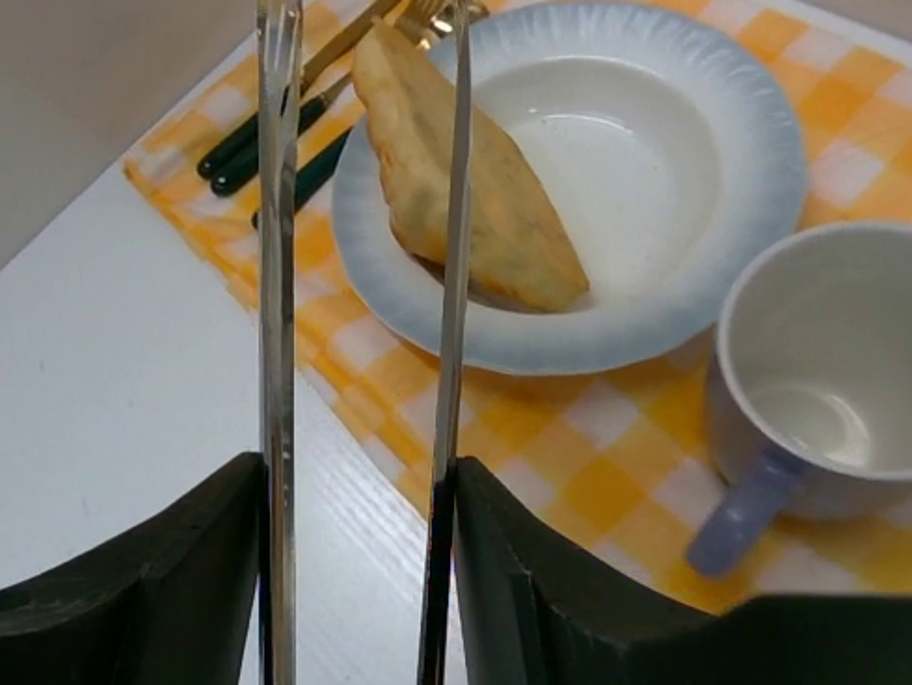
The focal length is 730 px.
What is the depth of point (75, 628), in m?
0.06
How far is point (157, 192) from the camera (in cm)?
43.6
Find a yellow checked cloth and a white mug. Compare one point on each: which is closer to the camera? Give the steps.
Yellow checked cloth: pixel (592, 440), depth ≈ 31.4 cm
White mug: pixel (844, 384), depth ≈ 27.9 cm
Compare the depths: 27.9 < 31.4
Answer: white mug
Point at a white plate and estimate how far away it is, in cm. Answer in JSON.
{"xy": [704, 142], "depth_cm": 33.1}
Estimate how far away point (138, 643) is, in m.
0.08
